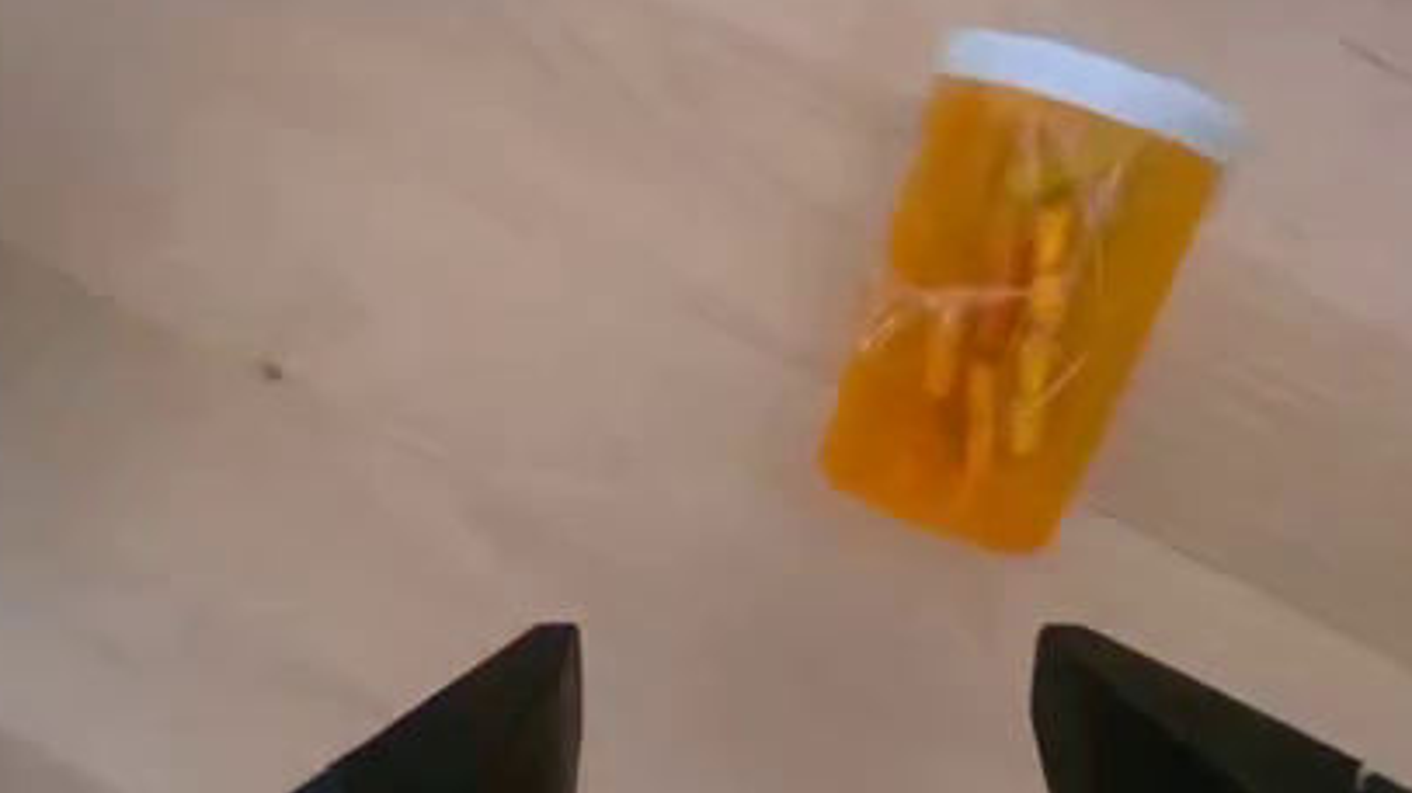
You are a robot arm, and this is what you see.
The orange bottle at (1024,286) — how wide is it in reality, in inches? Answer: 1.6
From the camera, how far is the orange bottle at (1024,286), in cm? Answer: 15.5
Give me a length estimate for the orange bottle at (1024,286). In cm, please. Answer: 7.0
